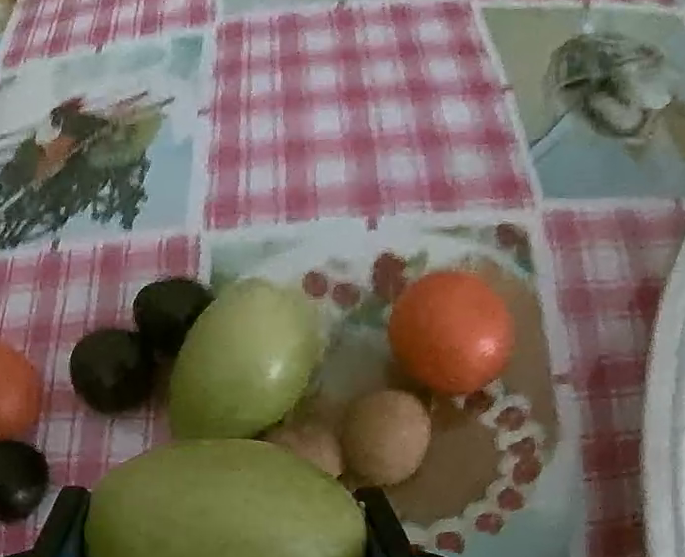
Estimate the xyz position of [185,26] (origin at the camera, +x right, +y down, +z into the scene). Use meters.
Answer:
(-0.072, -0.127, 0.278)

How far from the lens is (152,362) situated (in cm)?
18.3

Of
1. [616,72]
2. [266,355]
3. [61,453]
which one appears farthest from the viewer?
[616,72]

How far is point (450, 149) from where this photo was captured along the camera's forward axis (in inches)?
9.04

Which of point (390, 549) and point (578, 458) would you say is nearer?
point (390, 549)

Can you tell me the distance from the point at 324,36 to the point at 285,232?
4.26 inches

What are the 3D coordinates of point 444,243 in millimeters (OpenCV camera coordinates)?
(35, -12, 210)

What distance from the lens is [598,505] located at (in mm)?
166

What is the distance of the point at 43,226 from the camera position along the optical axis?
22.7 cm

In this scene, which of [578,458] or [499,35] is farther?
[499,35]

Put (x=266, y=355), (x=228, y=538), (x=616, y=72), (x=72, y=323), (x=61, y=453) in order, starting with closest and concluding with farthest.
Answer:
(x=228, y=538), (x=266, y=355), (x=61, y=453), (x=72, y=323), (x=616, y=72)

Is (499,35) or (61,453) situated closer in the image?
(61,453)

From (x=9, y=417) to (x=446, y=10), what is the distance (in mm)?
252

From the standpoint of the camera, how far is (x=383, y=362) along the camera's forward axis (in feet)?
0.631

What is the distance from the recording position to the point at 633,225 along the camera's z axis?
210mm

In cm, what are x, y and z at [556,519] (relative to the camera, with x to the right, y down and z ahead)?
(6.7, 6.9, 16.6)

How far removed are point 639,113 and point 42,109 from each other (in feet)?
0.893

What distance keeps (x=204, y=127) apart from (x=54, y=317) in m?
0.099

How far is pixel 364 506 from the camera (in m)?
0.106

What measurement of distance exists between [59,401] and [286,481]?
0.429 ft

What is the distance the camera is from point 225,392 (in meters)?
0.159

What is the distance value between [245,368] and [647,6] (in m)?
0.276

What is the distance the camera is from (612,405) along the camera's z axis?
0.181 meters
